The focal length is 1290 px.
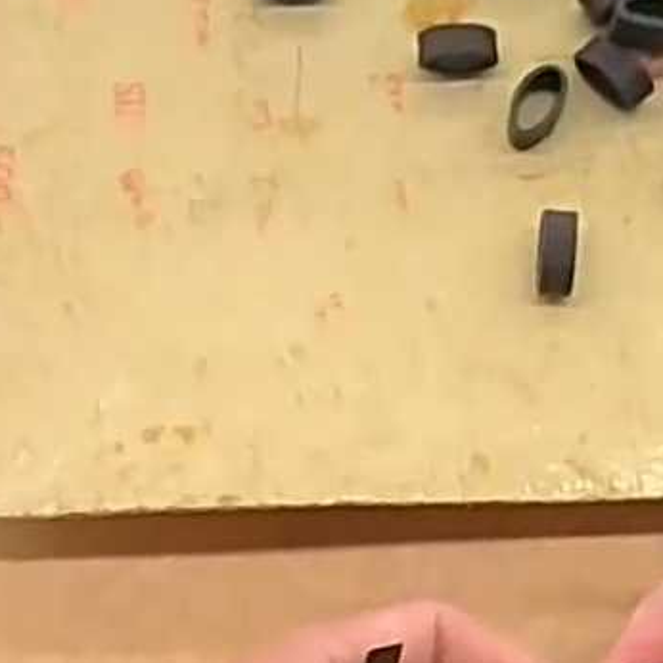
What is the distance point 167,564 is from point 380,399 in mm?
74

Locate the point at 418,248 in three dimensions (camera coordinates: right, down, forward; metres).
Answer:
(0.024, -0.022, 0.353)

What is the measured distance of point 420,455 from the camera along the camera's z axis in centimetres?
32.8

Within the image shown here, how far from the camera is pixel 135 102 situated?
0.368m

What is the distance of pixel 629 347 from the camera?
1.111ft

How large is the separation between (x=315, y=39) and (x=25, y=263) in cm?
10.3

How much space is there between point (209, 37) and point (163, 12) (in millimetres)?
15

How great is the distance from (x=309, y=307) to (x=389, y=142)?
54 mm

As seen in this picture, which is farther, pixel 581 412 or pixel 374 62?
pixel 374 62

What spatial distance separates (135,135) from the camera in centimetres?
36.5

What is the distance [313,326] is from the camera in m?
0.344

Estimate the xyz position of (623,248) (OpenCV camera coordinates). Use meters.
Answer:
(0.078, -0.022, 0.348)

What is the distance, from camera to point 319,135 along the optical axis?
364 millimetres

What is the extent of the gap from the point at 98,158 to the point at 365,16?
3.37 inches

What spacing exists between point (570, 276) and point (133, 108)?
0.430 ft

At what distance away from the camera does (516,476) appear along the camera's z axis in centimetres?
32.7

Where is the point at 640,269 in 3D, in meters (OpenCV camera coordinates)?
(0.083, -0.016, 0.346)

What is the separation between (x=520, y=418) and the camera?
333 millimetres

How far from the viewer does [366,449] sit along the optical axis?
0.328 m
